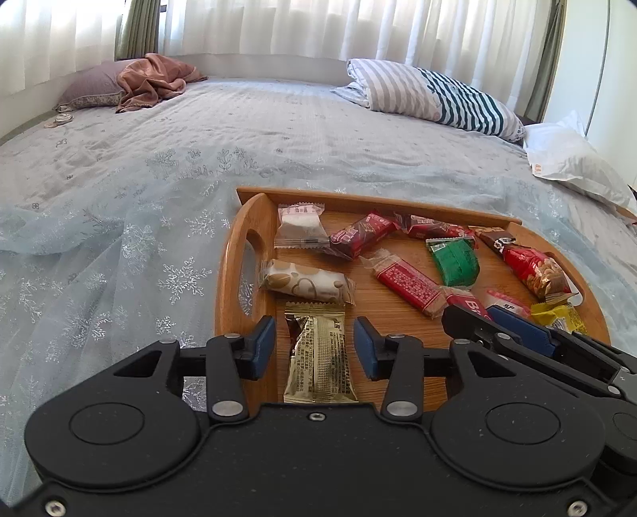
### Which is the closer of the two, the white packet @ (299, 227) or the gold packet @ (319, 358)? Answer in JSON.
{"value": "gold packet"}

### How far from the camera would you say the spot at pixel (73, 225) is in meters? Answer in JSON.
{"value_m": 0.201}

### I want to know how far the beige packet @ (307, 280) is from the camera. I need it in meters. Answer in JSON.
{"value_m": 0.201}

### Where along the depth axis is the spot at pixel (105, 49), counting from the camera in meters? Answer in JSON.
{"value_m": 0.790}

### Estimate the extra distance from the camera to the striped pillow @ (430, 96) compared with the spot at pixel (123, 124). I need it in meters. Answer in JSON.
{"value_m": 0.477}

### What distance is the wooden tray @ (223, 278) from the camera at in meters? Answer in JSON.
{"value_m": 0.169}

### how much further back is the spot at pixel (415, 329) compared to the spot at pixel (405, 353)
I need it in meters. Answer in JSON.
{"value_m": 0.113}

